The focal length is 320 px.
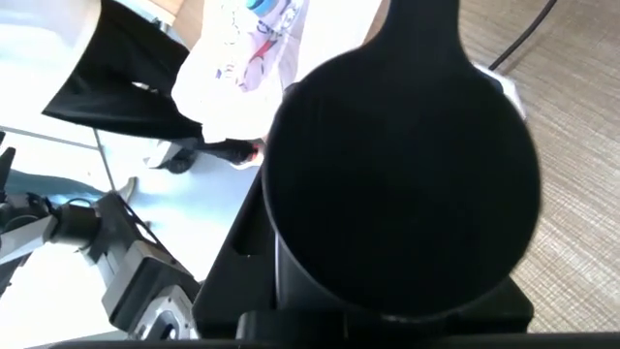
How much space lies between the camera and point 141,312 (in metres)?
0.52

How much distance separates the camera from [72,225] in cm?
60.1

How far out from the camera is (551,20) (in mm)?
250

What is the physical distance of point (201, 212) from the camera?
1.61 meters

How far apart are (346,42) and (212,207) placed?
53.17 inches

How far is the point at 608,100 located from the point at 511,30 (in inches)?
3.68

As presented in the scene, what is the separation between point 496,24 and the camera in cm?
27.7

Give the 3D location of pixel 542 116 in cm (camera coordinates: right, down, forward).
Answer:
(18.4, -4.4, 24.3)

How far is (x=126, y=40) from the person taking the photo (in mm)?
905

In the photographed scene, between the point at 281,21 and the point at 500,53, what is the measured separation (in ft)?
0.97

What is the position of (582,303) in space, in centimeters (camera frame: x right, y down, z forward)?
(18.9, 9.0, 21.3)

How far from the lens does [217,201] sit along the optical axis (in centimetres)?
154.0

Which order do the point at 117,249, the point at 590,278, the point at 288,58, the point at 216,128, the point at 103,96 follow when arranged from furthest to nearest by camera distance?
the point at 103,96, the point at 117,249, the point at 288,58, the point at 216,128, the point at 590,278

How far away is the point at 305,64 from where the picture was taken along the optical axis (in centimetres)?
35.1

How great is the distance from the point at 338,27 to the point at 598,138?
0.24 metres

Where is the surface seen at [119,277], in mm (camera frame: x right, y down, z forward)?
(-328, 183, 545)

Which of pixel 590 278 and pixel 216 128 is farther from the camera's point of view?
pixel 216 128

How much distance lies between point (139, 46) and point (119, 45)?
0.179 ft

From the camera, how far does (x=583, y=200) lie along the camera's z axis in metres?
0.22

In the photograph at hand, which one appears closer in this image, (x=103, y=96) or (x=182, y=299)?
(x=182, y=299)

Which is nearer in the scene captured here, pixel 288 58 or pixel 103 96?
pixel 288 58

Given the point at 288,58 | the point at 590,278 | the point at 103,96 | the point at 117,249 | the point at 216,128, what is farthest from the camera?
the point at 103,96

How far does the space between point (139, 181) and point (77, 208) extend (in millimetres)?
1663
